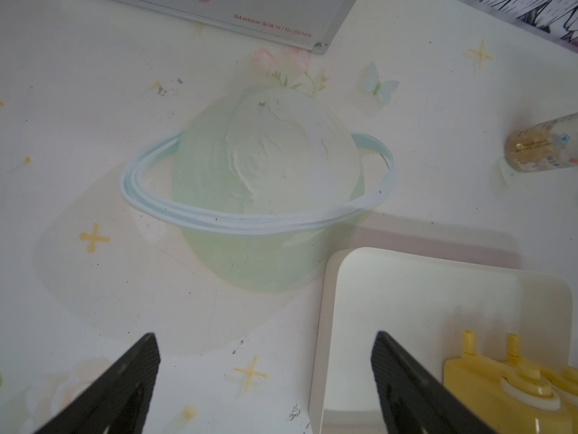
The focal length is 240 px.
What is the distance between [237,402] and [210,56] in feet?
1.02

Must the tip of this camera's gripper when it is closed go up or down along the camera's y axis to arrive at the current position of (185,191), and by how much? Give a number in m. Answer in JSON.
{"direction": "up", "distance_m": 0.070}

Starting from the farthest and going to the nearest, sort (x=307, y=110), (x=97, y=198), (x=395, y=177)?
(x=395, y=177) > (x=307, y=110) > (x=97, y=198)

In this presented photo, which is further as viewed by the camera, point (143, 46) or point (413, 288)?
point (413, 288)

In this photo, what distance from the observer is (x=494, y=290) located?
311 millimetres

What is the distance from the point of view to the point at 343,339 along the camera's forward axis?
259 mm

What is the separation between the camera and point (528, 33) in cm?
33.5

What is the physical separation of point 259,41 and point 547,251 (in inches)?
16.49

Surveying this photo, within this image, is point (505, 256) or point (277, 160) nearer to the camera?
point (277, 160)

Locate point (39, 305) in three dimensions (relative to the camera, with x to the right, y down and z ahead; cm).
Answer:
(-21.0, 6.9, 18.9)

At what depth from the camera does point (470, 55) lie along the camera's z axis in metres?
0.31

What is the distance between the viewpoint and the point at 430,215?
0.29 metres

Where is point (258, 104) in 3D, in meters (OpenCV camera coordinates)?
(-0.031, -0.106, 0.239)

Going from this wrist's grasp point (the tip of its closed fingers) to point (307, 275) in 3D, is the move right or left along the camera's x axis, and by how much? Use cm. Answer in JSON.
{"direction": "right", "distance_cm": 2.6}

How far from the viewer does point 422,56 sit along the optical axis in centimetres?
29.2

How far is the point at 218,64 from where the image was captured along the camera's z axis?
8.99 inches

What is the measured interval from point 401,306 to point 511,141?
0.762 ft

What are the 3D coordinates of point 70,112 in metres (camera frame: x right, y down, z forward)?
(-0.193, -0.086, 0.195)

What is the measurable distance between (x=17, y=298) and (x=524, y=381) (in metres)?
0.44

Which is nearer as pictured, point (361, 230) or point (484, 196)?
point (361, 230)

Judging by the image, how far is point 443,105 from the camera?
0.30 m

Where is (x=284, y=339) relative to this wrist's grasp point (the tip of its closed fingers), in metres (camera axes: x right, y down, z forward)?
(0.002, 0.064, 0.146)

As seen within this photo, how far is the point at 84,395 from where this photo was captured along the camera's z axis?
63 mm

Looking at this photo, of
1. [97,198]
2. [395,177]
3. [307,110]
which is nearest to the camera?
[97,198]

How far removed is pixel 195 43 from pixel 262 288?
23.0cm

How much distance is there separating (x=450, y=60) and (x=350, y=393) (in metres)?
0.37

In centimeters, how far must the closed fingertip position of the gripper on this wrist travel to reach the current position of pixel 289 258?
14.9
